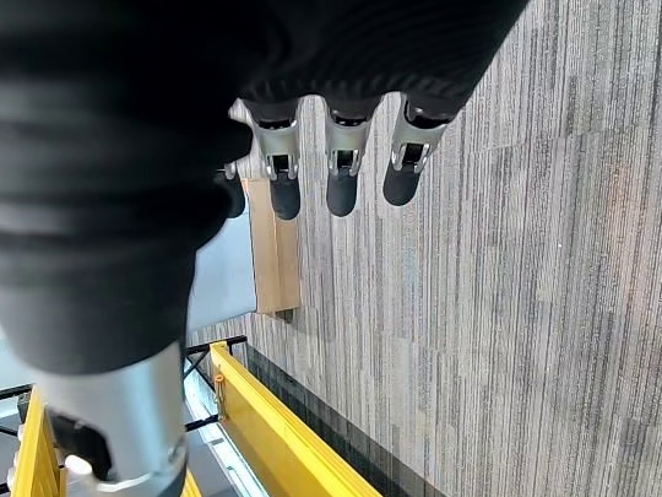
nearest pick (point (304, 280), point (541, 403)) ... Point (541, 403).
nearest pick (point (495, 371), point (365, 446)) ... Point (495, 371).
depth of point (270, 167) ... 16 centimeters.
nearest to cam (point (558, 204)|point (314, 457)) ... Point (558, 204).
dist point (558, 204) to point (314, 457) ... 67 centimeters.
